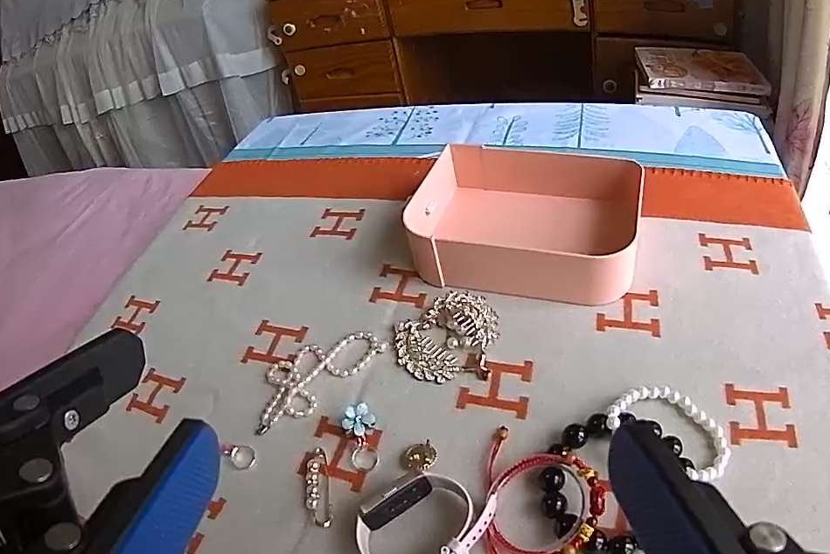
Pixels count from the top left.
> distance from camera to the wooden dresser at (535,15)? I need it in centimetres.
109.8 centimetres
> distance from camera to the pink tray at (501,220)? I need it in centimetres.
45.6 centimetres
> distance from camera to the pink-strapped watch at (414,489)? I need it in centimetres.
27.7 centimetres
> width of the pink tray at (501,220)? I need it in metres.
0.189 metres
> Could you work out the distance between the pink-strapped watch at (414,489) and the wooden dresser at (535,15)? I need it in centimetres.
112.2 centimetres
